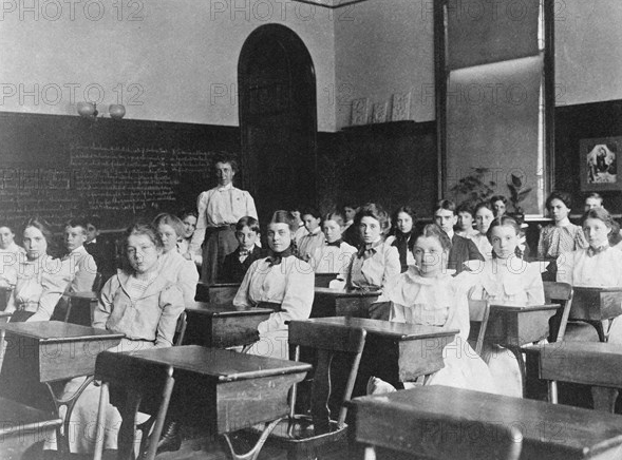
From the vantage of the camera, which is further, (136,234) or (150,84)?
(150,84)

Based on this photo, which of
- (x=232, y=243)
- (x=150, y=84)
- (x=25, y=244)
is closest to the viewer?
(x=25, y=244)

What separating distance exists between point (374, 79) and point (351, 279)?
5.27m

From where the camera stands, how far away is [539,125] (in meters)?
8.38

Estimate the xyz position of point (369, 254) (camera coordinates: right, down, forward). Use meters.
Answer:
(0.42, 0.18, 5.46)

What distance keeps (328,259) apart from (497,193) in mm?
2553

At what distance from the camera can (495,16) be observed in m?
8.78

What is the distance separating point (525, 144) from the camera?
27.9 ft

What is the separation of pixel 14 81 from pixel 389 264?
443cm

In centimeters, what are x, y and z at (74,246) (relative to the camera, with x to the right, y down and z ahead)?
(-172, 12, 557)

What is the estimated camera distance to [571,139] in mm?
8117

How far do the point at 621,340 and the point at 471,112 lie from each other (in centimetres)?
496

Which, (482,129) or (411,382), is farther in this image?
(482,129)

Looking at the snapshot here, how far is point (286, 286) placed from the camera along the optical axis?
4.31 m

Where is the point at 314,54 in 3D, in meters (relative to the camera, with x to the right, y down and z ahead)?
(0.04, -2.39, 10.39)

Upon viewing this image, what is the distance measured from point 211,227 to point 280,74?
381 centimetres

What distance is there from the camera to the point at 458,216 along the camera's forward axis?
7171mm

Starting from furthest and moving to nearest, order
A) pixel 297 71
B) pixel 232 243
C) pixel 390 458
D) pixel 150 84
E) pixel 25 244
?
1. pixel 297 71
2. pixel 150 84
3. pixel 232 243
4. pixel 25 244
5. pixel 390 458

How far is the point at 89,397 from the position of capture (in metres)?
3.01

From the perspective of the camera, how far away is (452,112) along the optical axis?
30.5 ft

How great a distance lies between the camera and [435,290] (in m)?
3.62

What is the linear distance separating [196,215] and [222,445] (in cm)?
594
